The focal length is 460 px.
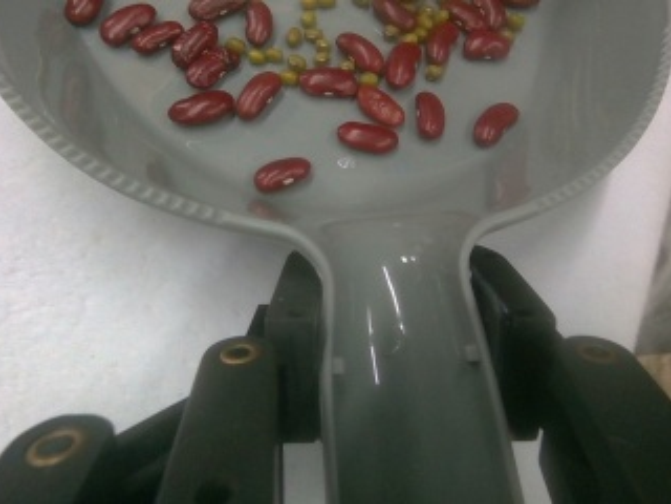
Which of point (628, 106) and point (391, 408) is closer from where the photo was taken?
point (391, 408)

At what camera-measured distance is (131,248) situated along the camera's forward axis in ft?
0.369

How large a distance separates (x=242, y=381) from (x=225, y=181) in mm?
55

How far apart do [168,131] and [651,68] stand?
4.43 inches

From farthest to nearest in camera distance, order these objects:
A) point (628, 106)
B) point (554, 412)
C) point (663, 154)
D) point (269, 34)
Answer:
point (663, 154), point (269, 34), point (628, 106), point (554, 412)

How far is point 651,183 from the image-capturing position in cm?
13.8

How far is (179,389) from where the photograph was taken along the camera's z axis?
0.104 meters

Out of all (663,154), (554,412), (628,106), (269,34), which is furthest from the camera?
(663,154)

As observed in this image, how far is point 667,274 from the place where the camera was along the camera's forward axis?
25.1 cm

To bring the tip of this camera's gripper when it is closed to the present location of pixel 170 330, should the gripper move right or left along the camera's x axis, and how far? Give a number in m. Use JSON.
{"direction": "left", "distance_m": 0.052}

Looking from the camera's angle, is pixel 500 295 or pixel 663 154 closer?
pixel 500 295

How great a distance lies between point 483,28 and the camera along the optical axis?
0.134 m

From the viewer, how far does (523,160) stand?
0.365ft

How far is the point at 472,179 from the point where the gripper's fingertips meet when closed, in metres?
0.032

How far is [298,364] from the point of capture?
0.070 m

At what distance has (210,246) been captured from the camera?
4.53 inches

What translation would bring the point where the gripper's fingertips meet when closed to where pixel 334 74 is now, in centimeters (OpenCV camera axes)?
(-1.4, -5.2, 0.5)

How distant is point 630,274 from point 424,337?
3.47 inches

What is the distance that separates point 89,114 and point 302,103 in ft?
0.161

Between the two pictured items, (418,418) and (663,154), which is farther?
(663,154)

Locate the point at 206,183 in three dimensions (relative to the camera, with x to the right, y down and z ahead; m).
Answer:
(-0.029, -0.015, 0.102)

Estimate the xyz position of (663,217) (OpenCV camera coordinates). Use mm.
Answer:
(100, -11, 135)

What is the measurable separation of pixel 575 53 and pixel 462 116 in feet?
0.132

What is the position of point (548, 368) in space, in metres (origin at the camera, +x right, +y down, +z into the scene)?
(0.032, 0.018, 0.067)

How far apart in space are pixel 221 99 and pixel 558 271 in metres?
0.100

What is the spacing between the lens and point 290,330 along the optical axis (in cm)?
7.0

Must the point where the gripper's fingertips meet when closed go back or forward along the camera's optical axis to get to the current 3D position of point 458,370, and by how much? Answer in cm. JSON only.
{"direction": "back", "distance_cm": 4.2}
